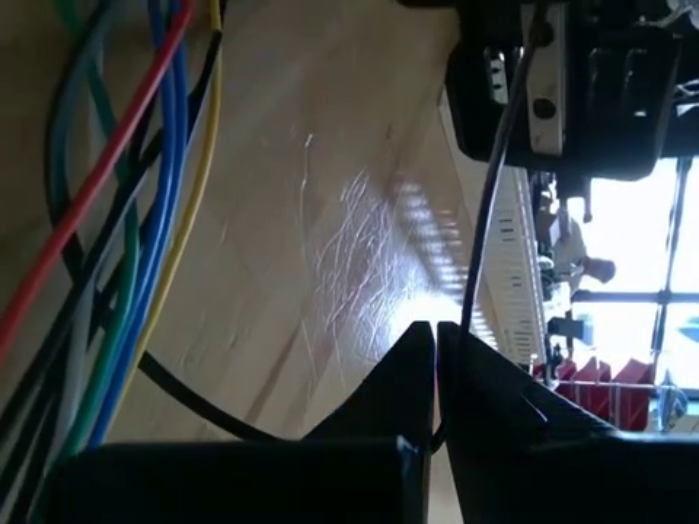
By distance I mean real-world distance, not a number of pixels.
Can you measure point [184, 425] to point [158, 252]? 45 millimeters
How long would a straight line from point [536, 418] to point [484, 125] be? 105 millimeters
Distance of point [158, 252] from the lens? 107 millimeters
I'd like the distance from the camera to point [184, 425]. 121 millimeters
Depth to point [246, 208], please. 143 millimeters
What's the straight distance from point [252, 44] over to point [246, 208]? 50 millimeters
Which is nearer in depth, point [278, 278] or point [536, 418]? point [536, 418]
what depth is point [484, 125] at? 142 millimeters
